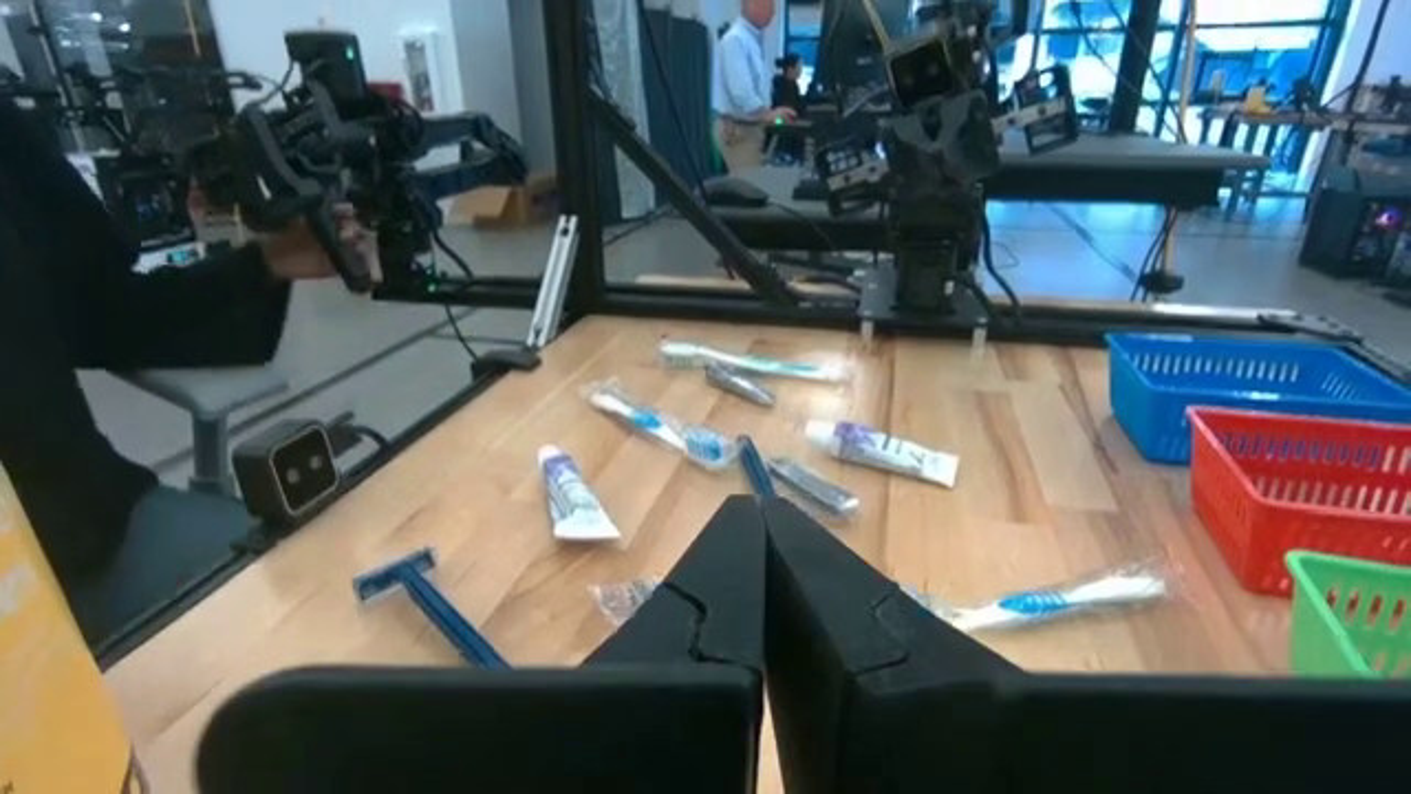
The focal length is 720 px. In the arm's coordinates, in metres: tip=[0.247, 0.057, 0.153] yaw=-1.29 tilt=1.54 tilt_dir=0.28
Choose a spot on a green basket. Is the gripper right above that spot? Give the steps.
Green basket: at (1350, 592)
Where the gripper would land: below the picture
Error right in the picture ~ 0.249 m
Error up in the picture ~ 0.141 m
Picture right, in the arm's axes = (cos(yaw), sin(yaw)) = (cos(-1.29), sin(-1.29)) = (0.277, -0.961)
Picture up, in the arm's axes = (-sin(yaw), cos(yaw)) = (0.961, 0.277)
Move = error right * picture right + error up * picture up = 0.249 * (0.277, -0.961) + 0.141 * (0.961, 0.277) = (0.204, -0.200) m
New position = tip + move = (0.247, 0.057) + (0.204, -0.200) = (0.451, -0.143) m
Distance to move = sqrt(0.204**2 + (-0.200)**2) = 0.286 m
Lined up (within 0.02 m)? 0.286 >= 0.02, so no
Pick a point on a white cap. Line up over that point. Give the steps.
White cap: at (821, 428)
Where the gripper would land: below the picture
Error right in the picture ~ 0.075 m
Error up in the picture ~ 0.385 m
Picture right, in the arm's axes = (cos(yaw), sin(yaw)) = (cos(-1.29), sin(-1.29)) = (0.277, -0.961)
Picture up, in the arm's axes = (-sin(yaw), cos(yaw)) = (0.961, 0.277)
Move = error right * picture right + error up * picture up = 0.075 * (0.277, -0.961) + 0.385 * (0.961, 0.277) = (0.391, 0.035) m
New position = tip + move = (0.247, 0.057) + (0.391, 0.035) = (0.638, 0.092) m
Distance to move = sqrt(0.391**2 + 0.035**2) = 0.393 m
Lined up before the move (within 0.02 m)? 0.393 >= 0.02, so no
